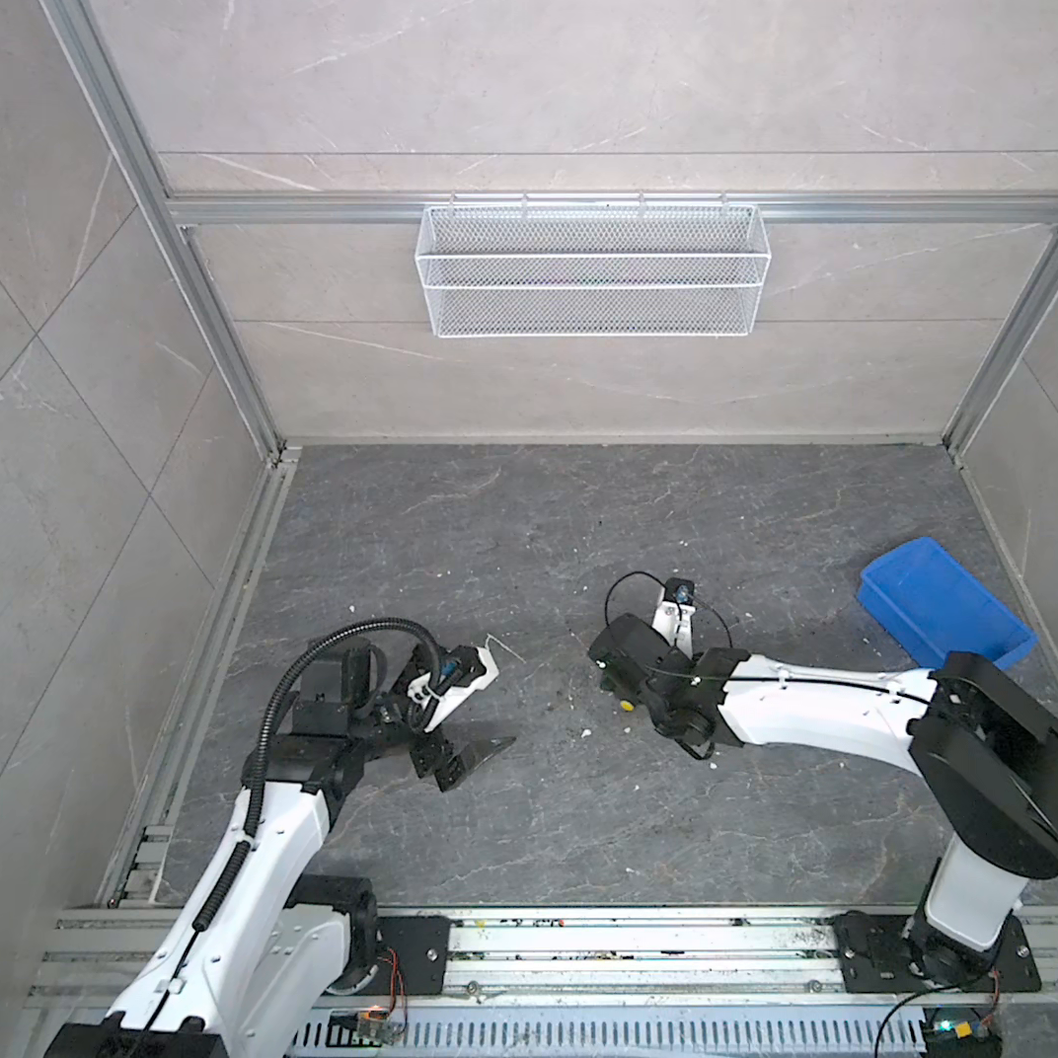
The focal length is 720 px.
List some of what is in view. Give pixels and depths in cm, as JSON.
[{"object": "white wire mesh basket", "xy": [476, 282], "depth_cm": 95.9}]
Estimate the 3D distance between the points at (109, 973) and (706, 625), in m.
0.782
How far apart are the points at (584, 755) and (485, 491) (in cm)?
46.2
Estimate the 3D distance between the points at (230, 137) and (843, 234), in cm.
80.5
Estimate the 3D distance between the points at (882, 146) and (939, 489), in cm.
54.5
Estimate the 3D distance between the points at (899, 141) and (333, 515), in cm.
95.2
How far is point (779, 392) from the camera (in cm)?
119.5
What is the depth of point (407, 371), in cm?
116.3
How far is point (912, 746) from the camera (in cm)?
47.1
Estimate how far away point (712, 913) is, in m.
0.782
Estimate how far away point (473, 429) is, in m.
1.258
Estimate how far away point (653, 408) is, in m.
1.219
